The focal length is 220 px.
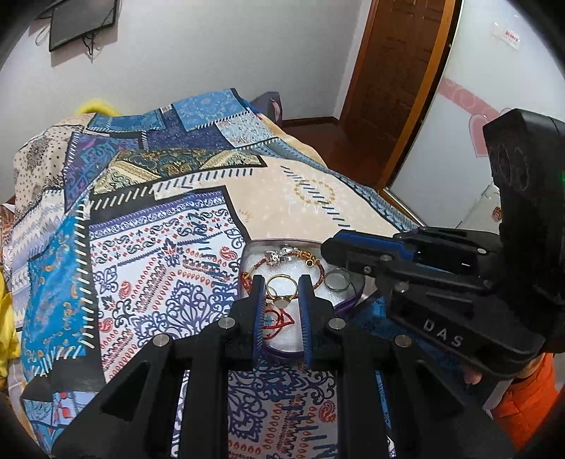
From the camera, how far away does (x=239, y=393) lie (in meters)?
0.118

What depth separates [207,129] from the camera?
1.711 ft

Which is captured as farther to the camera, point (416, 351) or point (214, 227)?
point (214, 227)

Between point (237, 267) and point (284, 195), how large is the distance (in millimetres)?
111

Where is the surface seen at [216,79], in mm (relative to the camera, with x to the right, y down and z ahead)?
(-422, -945, 1106)

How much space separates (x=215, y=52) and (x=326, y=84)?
1089 millimetres

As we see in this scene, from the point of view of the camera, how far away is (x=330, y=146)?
5.593 feet

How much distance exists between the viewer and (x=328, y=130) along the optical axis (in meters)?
1.929

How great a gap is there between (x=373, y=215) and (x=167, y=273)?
242 millimetres

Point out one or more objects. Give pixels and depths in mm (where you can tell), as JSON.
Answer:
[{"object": "silver ring", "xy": [336, 281]}, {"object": "heart-shaped box", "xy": [355, 298], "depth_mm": 148}, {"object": "wooden door", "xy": [392, 85], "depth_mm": 1318}, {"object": "gold ring", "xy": [281, 284]}, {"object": "patterned blanket", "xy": [159, 219], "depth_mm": 201}, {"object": "silver charm", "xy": [277, 258], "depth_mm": 180}]

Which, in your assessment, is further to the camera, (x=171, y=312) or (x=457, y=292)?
(x=171, y=312)

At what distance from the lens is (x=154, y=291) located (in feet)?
0.519

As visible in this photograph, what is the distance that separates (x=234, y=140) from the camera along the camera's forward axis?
20.02 inches

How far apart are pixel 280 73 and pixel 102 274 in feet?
5.517

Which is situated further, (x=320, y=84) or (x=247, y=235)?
(x=320, y=84)

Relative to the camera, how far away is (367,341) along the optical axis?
67 mm

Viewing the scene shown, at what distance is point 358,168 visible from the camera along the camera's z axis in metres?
1.561

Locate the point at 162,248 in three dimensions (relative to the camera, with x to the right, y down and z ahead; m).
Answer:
(-0.114, 0.020, 0.183)
